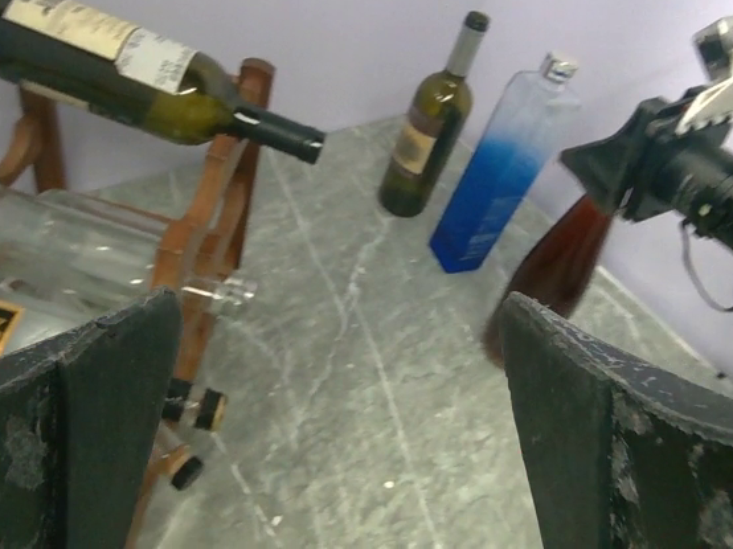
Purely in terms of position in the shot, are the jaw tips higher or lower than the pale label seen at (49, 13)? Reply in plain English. The jaw tips are lower in the shot.
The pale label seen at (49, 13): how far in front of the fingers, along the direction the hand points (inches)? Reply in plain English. The remaining forward travel before the fingers are even with the pale label seen at (49, 13) is 11.5 inches.
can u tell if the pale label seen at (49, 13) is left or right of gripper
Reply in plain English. Compared with the jaws, the pale label seen at (49, 13) is off to the left.
